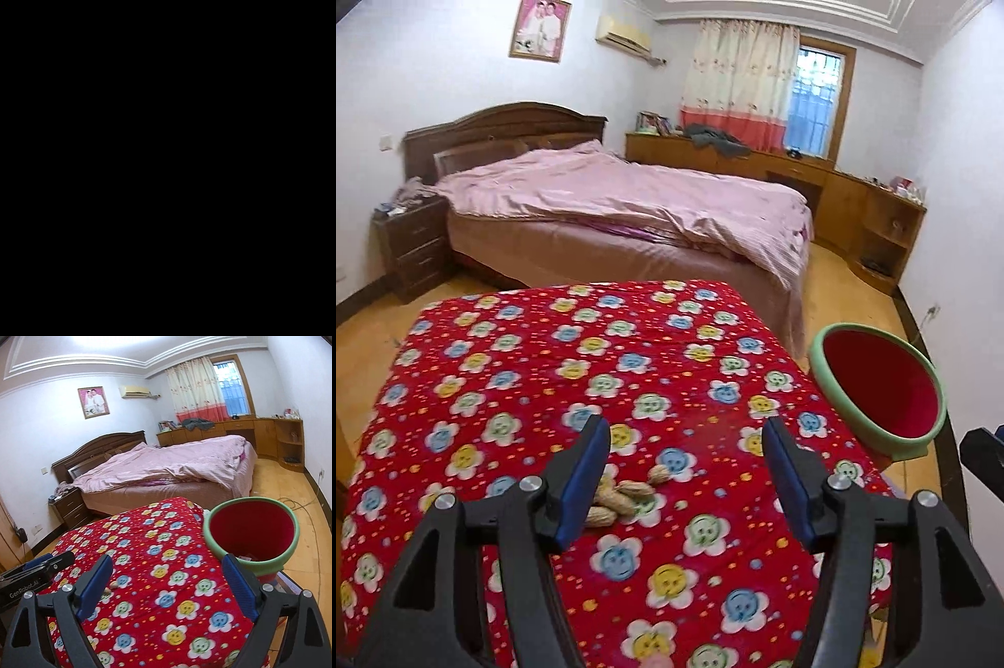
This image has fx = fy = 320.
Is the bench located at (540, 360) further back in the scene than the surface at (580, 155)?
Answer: No.
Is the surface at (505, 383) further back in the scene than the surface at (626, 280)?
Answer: No.
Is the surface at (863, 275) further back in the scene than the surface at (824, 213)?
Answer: No.
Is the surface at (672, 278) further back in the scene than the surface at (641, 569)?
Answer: Yes.
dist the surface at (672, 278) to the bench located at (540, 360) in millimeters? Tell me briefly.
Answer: Looks like 711mm.
